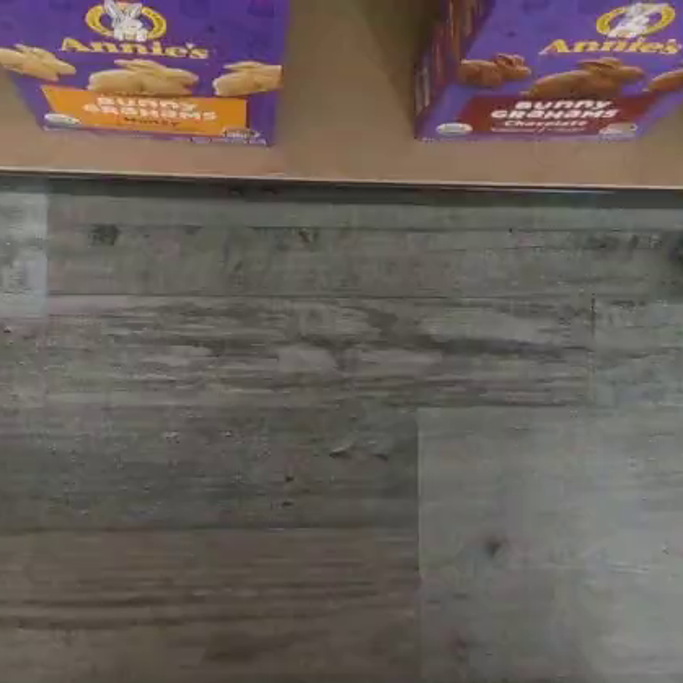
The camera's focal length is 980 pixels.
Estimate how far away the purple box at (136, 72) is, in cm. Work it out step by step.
Actual size ≈ 13.3 cm
Endpoints: (12, 72), (281, 72)
Size in pixels = 281 - 12 = 269 px
Distance from the camera = focal length * actual size / size in pixels = 980 * 13.3 / 269 = 48.5 cm
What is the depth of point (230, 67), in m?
0.47
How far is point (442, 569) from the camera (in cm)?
66.8
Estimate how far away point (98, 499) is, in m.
0.65
